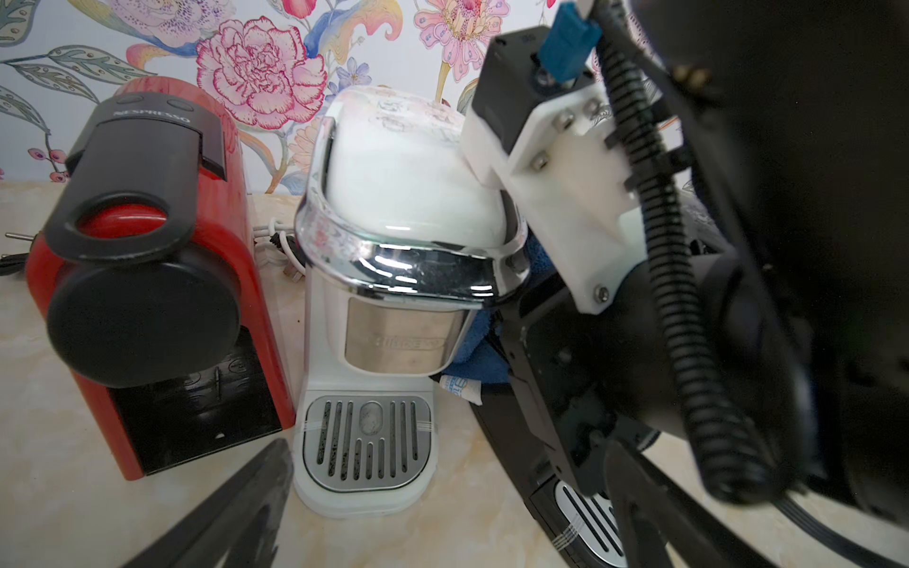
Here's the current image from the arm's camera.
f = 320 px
whats the distance gripper tips -> the red machine at (147, 287)
Answer:
Roughly 134 millimetres
How far is the white coffee machine at (412, 239) from the end effector fingertips?
Answer:
Roughly 66 millimetres
